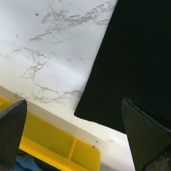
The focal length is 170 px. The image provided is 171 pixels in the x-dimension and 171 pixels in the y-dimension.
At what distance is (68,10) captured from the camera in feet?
0.566

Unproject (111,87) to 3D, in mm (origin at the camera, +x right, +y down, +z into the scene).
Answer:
(32, 2, 208)

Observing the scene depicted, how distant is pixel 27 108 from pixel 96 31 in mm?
159

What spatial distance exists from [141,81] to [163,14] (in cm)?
7.4

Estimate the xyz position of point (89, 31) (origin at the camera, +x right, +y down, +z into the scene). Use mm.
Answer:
(4, -58, 179)

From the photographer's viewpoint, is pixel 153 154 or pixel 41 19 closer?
pixel 153 154

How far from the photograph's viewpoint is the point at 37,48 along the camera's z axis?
0.662ft

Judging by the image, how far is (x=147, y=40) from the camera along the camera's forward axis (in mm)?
172

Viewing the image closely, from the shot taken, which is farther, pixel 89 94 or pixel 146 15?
pixel 89 94

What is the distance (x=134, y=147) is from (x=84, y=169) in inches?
4.74

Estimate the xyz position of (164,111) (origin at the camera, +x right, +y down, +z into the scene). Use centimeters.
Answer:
(9.6, 3.2, 20.9)

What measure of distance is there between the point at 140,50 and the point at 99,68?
0.049 m

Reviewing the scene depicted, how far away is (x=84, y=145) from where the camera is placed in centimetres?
26.0

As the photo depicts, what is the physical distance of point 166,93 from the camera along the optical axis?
0.646 ft

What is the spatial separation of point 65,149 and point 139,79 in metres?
0.137

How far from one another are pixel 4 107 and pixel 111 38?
18.1 centimetres

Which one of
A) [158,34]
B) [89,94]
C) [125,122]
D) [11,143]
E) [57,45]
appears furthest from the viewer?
[89,94]

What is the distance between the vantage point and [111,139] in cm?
25.3

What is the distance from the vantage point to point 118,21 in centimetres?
16.8

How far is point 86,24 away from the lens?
17.6cm

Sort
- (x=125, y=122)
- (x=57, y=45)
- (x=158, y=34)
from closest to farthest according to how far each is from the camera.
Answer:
(x=125, y=122) < (x=158, y=34) < (x=57, y=45)

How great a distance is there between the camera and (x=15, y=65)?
220 millimetres

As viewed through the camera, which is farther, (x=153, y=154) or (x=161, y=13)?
(x=161, y=13)
